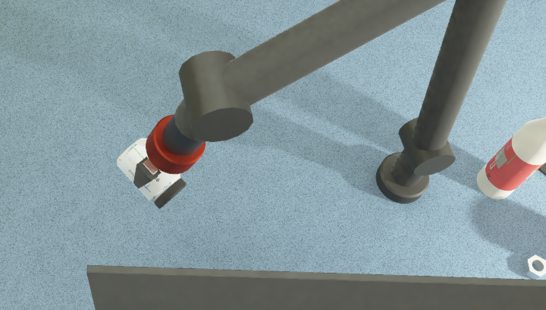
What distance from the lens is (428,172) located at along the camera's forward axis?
119.6cm

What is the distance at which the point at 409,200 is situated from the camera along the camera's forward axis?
1276 mm

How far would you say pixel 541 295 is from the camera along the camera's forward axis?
2.459ft

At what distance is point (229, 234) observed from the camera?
3.925 feet

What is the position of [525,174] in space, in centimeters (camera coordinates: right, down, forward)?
(48.4, 3.7, 124.0)

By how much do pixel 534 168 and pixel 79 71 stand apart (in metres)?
0.918

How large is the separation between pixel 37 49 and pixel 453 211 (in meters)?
0.917

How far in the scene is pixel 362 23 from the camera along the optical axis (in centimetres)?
74.1

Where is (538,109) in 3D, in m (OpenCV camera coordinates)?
(0.606, -0.105, 1.477)

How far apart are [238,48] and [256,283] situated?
821 mm

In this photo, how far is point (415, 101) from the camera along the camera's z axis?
142.7cm

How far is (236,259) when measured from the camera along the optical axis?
3.854 feet

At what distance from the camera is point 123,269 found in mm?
648

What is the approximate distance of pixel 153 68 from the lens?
1350mm

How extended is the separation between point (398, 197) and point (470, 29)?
49.8 cm

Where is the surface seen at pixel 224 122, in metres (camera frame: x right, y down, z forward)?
(-0.059, -0.039, 0.780)
